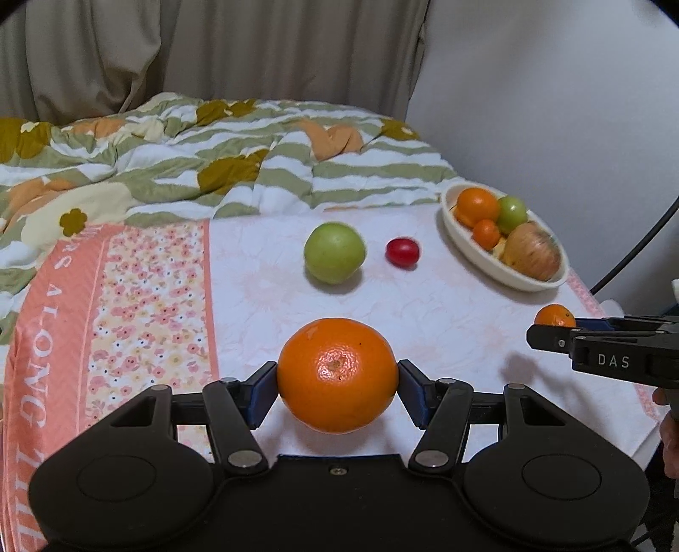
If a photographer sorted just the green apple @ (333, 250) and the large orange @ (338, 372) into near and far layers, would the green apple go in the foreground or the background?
The background

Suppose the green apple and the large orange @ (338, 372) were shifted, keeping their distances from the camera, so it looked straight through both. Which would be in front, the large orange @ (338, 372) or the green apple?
The large orange

